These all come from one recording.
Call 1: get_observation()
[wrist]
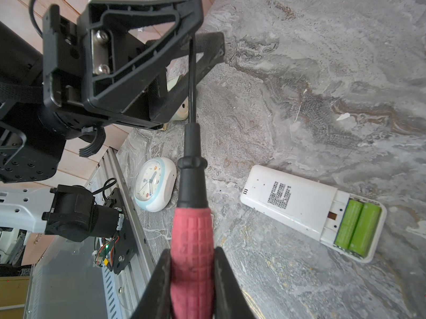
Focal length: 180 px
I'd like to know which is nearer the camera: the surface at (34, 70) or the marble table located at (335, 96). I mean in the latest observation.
surface at (34, 70)
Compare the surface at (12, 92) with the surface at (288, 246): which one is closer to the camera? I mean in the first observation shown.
surface at (12, 92)
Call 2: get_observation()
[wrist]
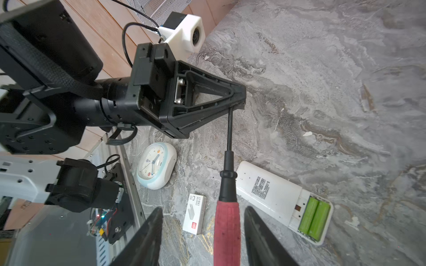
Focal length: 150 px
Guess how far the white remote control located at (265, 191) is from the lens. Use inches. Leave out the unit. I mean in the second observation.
8.7
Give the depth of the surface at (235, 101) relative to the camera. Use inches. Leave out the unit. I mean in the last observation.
5.9
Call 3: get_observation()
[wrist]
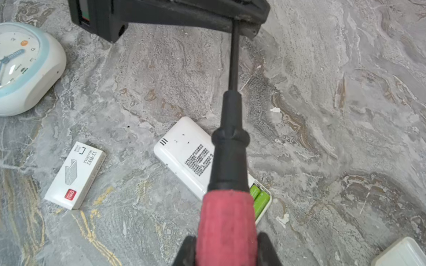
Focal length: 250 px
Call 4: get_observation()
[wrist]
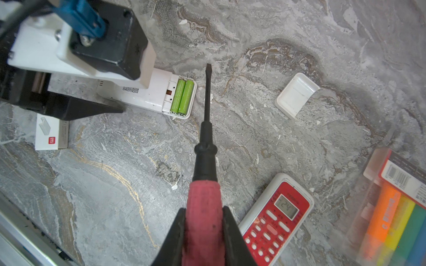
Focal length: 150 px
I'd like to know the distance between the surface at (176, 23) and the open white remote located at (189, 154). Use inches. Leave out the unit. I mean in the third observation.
6.1
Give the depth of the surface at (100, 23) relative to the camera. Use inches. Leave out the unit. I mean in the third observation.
5.3
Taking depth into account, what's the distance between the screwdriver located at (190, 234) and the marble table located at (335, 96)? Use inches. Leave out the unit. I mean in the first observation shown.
10.0
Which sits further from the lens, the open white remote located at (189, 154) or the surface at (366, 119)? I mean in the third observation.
surface at (366, 119)
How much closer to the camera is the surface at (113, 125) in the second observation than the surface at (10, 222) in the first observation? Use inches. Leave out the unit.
2.8
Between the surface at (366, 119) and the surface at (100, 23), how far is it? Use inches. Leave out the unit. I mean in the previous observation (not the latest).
12.3
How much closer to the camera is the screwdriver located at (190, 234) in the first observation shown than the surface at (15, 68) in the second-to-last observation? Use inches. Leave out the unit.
7.5
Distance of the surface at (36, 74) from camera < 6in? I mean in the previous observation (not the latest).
No
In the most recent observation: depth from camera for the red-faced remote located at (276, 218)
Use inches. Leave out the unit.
7.0
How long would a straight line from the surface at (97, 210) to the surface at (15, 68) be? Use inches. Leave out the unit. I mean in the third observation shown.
6.6
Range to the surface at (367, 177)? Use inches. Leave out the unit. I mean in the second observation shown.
7.4
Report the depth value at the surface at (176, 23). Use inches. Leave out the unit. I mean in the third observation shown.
5.1
